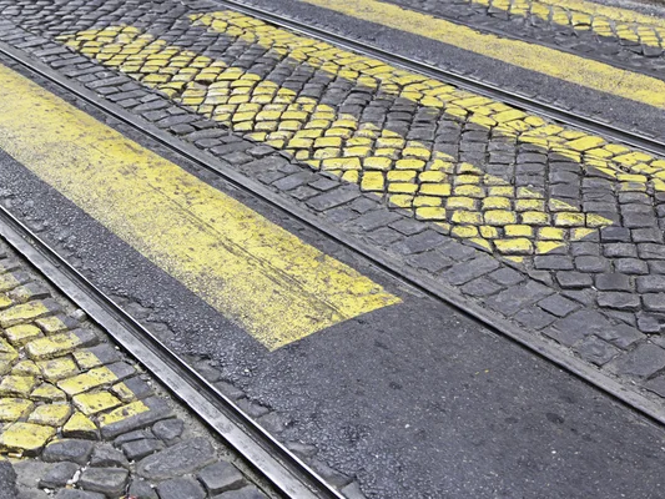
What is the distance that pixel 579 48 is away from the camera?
938 cm

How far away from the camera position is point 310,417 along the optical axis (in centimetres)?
458

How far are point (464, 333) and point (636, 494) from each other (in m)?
1.35

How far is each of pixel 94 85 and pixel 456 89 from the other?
304cm

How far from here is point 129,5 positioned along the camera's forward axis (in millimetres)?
10949

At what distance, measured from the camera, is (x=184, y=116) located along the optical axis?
8.01 meters

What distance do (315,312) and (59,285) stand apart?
142 cm

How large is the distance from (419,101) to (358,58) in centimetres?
125

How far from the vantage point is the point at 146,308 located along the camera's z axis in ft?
17.8

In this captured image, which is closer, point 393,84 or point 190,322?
point 190,322

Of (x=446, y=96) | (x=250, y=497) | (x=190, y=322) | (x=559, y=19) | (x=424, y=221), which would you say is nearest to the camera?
(x=250, y=497)

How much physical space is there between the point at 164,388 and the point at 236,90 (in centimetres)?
423

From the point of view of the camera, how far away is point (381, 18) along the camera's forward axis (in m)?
10.4

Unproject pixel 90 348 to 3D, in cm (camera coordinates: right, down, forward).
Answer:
(-119, 49, 505)

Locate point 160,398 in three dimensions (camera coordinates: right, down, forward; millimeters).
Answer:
(-792, 686, 4704)

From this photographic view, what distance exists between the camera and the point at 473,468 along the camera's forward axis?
424 cm

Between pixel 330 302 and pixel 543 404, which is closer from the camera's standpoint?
pixel 543 404

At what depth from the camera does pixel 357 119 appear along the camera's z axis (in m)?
7.94

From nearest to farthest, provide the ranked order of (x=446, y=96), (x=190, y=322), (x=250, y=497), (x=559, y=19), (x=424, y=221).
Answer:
(x=250, y=497), (x=190, y=322), (x=424, y=221), (x=446, y=96), (x=559, y=19)

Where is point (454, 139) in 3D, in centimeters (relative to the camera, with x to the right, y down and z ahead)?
(90, -82, 752)

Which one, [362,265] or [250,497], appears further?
[362,265]

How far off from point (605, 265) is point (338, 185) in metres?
1.93

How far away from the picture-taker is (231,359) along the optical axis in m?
4.99
